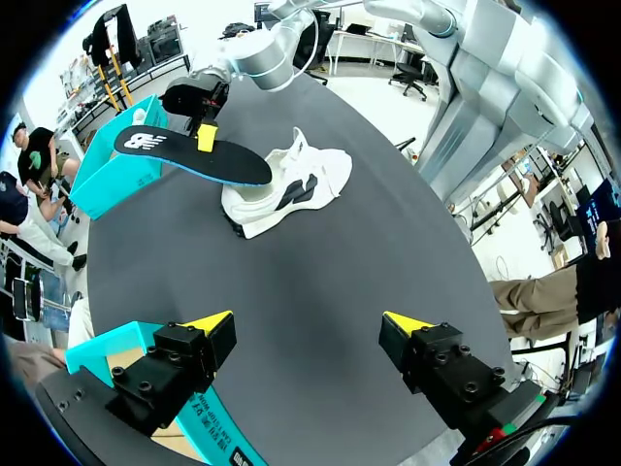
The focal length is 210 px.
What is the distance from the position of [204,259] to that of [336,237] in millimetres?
263

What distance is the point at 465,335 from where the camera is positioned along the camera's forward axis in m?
0.321

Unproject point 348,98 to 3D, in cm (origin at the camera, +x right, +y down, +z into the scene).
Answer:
(46.4, -162.3, 195.9)

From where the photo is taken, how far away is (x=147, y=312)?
0.302 meters

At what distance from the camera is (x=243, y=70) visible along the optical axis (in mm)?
298

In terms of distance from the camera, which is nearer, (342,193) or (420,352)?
(420,352)

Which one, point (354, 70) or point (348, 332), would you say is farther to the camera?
point (354, 70)

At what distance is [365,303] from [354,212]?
0.621 feet

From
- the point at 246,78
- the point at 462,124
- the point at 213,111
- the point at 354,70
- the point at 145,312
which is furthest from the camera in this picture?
the point at 354,70

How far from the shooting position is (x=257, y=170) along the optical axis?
1.008 ft

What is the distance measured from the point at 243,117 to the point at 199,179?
0.884 ft

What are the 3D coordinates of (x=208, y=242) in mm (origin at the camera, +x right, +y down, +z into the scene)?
(-202, 9, 376)

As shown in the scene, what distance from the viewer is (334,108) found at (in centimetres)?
59.8

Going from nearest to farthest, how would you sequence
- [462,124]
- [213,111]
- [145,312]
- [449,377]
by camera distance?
[449,377], [213,111], [145,312], [462,124]

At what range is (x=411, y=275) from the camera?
0.375 meters

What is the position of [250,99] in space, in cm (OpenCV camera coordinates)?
(-21.3, -50.8, 60.6)

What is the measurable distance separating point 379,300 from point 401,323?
28.0 centimetres

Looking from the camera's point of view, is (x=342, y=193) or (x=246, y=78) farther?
(x=246, y=78)

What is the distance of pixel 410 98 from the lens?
2.240 m

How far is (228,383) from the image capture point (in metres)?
0.270

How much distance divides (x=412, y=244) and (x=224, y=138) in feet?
1.852

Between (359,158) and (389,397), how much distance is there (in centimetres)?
54.9

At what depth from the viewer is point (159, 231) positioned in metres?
0.376
